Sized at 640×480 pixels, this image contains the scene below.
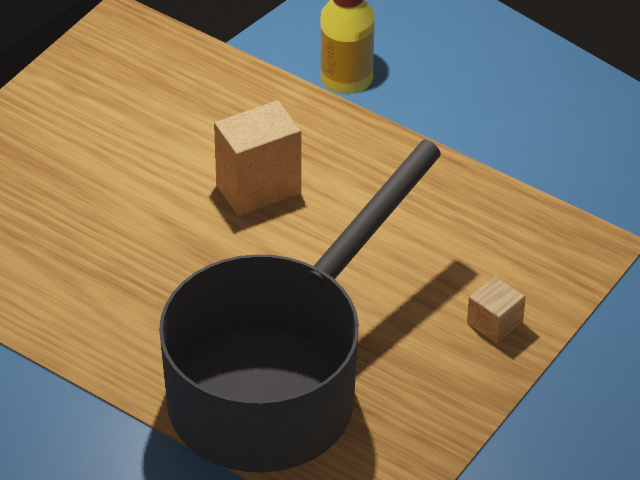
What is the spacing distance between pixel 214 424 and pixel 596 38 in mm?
1936

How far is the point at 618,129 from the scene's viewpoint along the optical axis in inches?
92.01

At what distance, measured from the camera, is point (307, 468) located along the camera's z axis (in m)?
2.040

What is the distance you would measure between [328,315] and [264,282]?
0.210ft

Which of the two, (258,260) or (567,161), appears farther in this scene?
(567,161)

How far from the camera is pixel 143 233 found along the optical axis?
2.232m

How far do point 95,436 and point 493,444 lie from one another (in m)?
0.345

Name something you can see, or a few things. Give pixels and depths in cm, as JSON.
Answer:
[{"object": "pot", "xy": [272, 346], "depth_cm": 213.0}, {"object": "block", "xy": [496, 309], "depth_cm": 211.9}]

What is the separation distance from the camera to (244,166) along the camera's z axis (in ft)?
7.235

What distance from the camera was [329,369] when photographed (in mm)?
2112

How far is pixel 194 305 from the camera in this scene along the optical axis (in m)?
2.089

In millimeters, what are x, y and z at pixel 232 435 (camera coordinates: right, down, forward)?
(-74, 165, 2003)

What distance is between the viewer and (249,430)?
199.4 centimetres

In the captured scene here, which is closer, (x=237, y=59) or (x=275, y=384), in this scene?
(x=275, y=384)

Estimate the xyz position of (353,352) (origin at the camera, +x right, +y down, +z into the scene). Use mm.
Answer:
(28, 95, 2006)

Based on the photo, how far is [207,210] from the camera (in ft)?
7.394

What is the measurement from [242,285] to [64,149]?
30.2 centimetres

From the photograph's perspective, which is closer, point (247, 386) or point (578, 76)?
point (247, 386)
